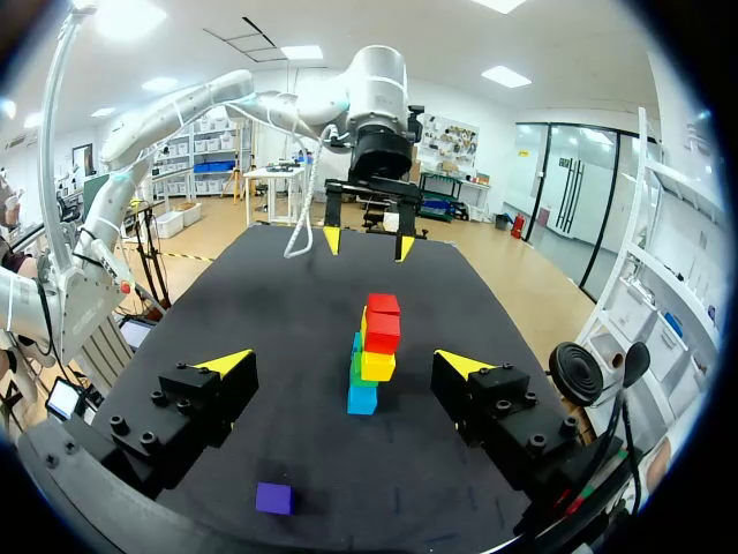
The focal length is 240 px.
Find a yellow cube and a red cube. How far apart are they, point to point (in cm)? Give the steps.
Yellow cube: at (377, 366), depth ≈ 22.5 cm
Red cube: at (383, 326), depth ≈ 22.7 cm
Difference across the image ≈ 4.2 cm
Depth difference = 22.7 - 22.5 = 0.2 cm
Distance = √(difference across the image² + depth difference²) = √(4.2² + 0.2²) = 4.2 cm
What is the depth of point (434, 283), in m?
0.541
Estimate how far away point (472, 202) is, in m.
4.332
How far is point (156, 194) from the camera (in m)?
3.882
